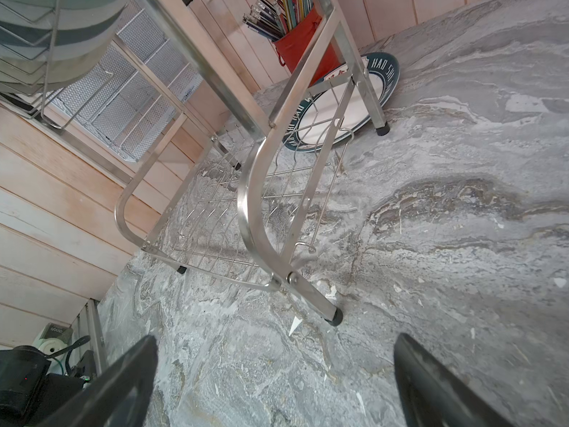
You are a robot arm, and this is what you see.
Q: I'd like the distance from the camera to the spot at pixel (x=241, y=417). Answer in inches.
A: 9.1
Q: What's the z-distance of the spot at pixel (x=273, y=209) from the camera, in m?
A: 0.376
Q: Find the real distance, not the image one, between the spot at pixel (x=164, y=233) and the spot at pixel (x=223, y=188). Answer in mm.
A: 192
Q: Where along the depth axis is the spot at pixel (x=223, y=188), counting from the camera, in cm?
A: 51.8
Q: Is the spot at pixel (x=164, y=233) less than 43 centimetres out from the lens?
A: no
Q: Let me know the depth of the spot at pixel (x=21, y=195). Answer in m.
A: 0.528
